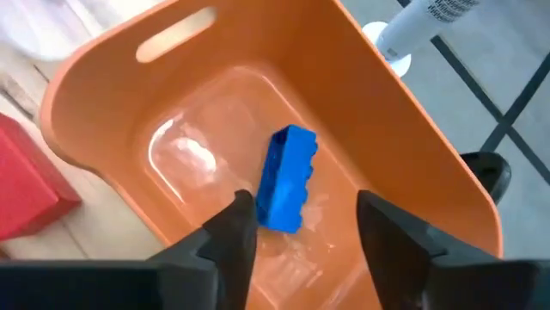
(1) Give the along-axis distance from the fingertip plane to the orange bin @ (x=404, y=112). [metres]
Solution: About 0.064 m, forward only.
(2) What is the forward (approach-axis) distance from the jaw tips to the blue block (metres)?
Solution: 0.062 m along the approach axis.
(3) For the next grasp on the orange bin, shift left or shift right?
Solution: Right, no doubt.
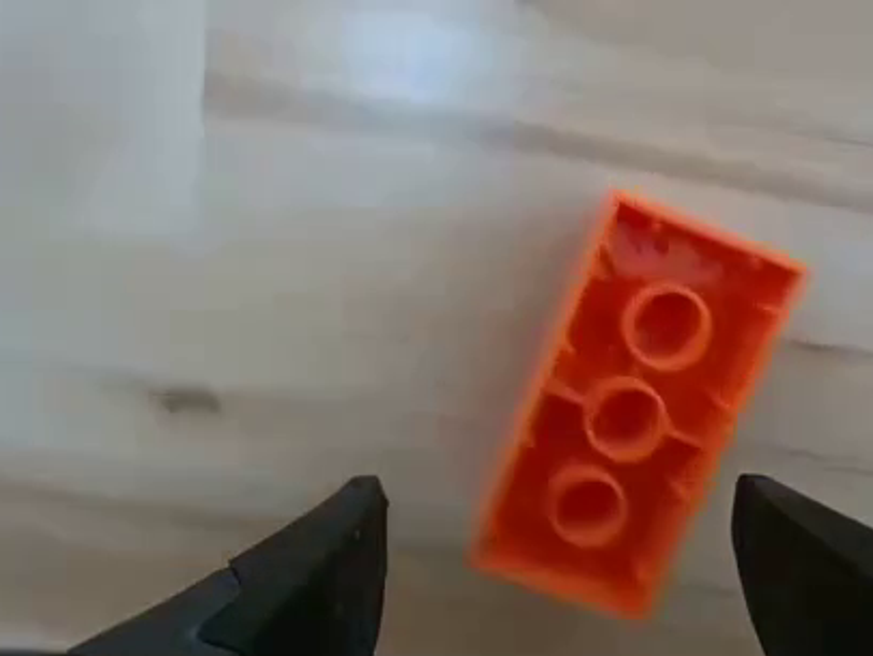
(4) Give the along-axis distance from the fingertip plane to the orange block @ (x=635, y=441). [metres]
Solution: About 0.007 m, forward only.
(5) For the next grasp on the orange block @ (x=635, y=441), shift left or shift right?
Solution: Right, no doubt.
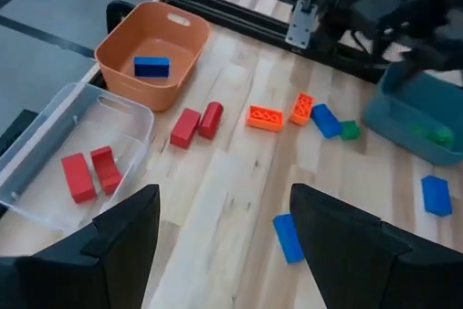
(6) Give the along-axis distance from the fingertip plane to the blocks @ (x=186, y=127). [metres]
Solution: About 0.367 m, forward only.
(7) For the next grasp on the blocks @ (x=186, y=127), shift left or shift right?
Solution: Left, no doubt.
